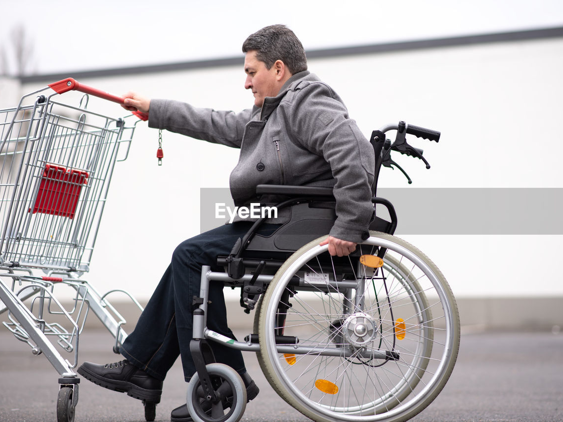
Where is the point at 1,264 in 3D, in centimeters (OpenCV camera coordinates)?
(-123, 23, 276)

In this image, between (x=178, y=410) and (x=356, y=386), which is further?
(x=356, y=386)

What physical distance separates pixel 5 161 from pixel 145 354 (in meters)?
1.16

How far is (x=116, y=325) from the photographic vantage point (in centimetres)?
311

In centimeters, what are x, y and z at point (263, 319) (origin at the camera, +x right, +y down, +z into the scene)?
(-7, 40, 230)

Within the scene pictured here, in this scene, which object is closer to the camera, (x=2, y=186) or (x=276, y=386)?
(x=276, y=386)

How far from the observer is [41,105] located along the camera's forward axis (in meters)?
2.70

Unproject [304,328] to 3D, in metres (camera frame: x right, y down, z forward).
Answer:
(0.36, 1.79, 9.53)

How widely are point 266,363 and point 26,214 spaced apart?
4.40 ft

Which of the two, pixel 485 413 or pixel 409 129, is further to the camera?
pixel 485 413

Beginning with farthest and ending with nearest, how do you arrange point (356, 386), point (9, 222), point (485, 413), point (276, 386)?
point (356, 386) → point (485, 413) → point (9, 222) → point (276, 386)

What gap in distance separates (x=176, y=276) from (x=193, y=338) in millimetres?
247

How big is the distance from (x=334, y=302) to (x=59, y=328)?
1.27 meters

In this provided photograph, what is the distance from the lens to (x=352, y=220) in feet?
7.53

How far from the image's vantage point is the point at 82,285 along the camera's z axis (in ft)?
10.3

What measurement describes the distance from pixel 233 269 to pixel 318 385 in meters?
0.54

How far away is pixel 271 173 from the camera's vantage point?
2.49 metres

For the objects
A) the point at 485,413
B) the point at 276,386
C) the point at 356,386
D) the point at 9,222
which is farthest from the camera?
the point at 356,386

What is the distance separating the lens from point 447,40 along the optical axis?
32.8 feet

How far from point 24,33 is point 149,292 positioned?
15.8m

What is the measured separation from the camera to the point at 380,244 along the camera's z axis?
2373 mm

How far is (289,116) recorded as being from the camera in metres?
2.48

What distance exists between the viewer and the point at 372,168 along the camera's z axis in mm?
2360
